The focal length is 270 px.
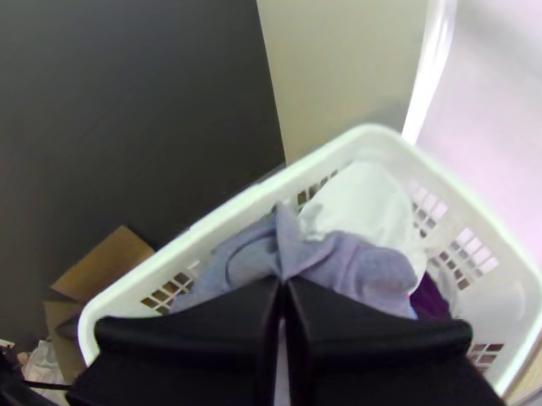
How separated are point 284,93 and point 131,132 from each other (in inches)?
21.35

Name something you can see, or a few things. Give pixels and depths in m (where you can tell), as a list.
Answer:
- basket [136, 284]: 0.308 m
- garment [285, 247]

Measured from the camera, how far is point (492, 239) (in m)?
0.282

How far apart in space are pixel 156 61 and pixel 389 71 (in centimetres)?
61.4

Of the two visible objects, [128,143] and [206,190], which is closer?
[128,143]

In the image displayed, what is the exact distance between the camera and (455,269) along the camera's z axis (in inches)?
14.05

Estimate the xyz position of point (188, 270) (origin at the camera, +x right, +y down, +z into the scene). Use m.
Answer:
(-0.114, 0.092, 0.352)

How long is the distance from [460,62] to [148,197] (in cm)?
104.9

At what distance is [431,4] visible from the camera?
11.60 inches

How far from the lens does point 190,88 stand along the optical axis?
0.781 meters

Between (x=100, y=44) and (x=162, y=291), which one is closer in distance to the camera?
(x=162, y=291)

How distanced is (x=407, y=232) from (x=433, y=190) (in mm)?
76

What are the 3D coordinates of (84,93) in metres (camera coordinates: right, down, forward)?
(-0.522, -0.306, 0.576)

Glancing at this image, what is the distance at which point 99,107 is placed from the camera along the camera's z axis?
2.082 feet

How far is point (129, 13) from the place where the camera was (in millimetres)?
501

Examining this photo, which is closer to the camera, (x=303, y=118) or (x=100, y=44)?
(x=100, y=44)

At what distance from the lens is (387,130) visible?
1.282ft

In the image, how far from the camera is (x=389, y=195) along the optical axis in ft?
1.249
